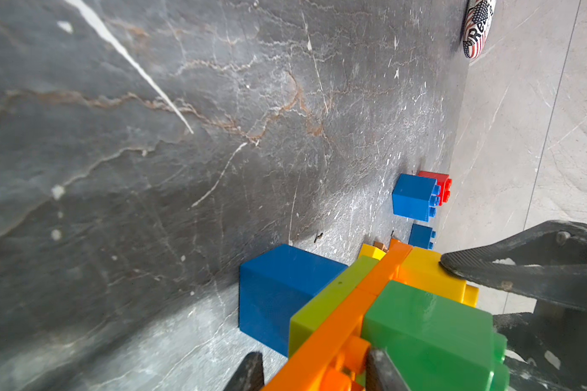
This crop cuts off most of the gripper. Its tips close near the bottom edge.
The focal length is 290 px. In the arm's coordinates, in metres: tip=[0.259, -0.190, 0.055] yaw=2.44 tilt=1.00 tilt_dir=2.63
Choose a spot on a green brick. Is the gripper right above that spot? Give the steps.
Green brick: pixel (445, 348)
Where the gripper would land: (221, 319)
Error right in the picture: about 0.013 m
Error up in the picture: about 0.016 m, after correcting for the viewing angle (in raw pixels, the point is below the landing spot)
Picture right, in the arm's axes = (cos(yaw), sin(yaw)) = (cos(2.44), sin(2.44)) = (-0.764, 0.645)
Picture up, in the arm's axes = (-sin(yaw), cos(yaw)) = (-0.645, -0.764)
Move = error right * picture right + error up * picture up = 0.013 * (-0.764, 0.645) + 0.016 * (-0.645, -0.764) = (-0.020, -0.004) m
Target = tip + move = (0.259, -0.190) + (-0.020, -0.004) = (0.239, -0.194) m
Length of the move = sqrt((-0.020)^2 + (-0.004)^2) = 0.02040 m
Lined up (within 0.02 m)? 0.02040 >= 0.02, so no
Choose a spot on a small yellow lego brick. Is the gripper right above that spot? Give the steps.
Small yellow lego brick: pixel (422, 274)
Where the gripper would land: (221, 319)
Error right in the picture: about 0.063 m
Error up in the picture: about 0.010 m
Picture right, in the arm's axes = (cos(yaw), sin(yaw)) = (cos(2.44), sin(2.44)) = (-0.764, 0.645)
Picture up, in the arm's axes = (-sin(yaw), cos(yaw)) = (-0.645, -0.764)
Move = error right * picture right + error up * picture up = 0.063 * (-0.764, 0.645) + 0.010 * (-0.645, -0.764) = (-0.055, 0.033) m
Target = tip + move = (0.259, -0.190) + (-0.055, 0.033) = (0.204, -0.157) m
Length of the move = sqrt((-0.055)^2 + 0.033^2) = 0.064 m
Lined up (within 0.02 m)? 0.064 >= 0.02, so no
